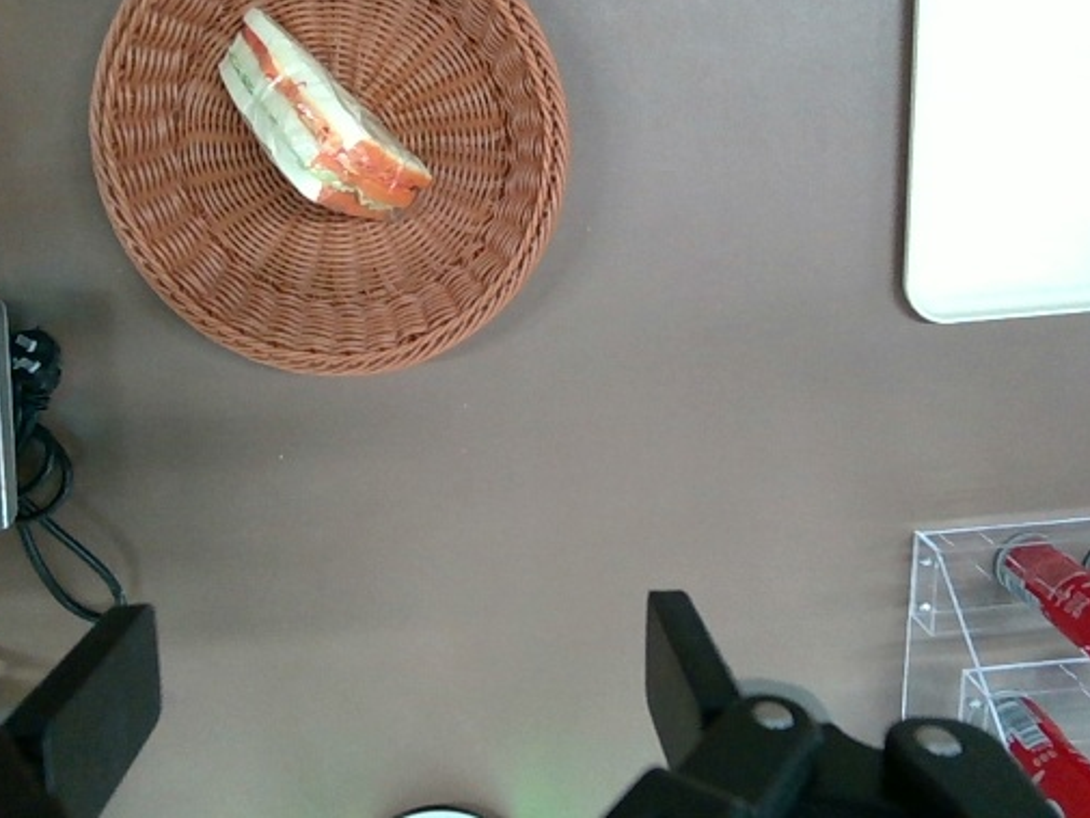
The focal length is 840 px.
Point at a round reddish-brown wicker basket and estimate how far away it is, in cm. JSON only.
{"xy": [417, 257], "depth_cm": 57.4}
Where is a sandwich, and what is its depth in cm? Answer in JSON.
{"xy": [318, 119], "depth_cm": 45.9}
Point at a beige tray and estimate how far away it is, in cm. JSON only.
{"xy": [1060, 128], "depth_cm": 59.8}
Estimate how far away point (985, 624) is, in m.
0.686
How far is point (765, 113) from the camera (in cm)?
58.3
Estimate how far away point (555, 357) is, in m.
0.611
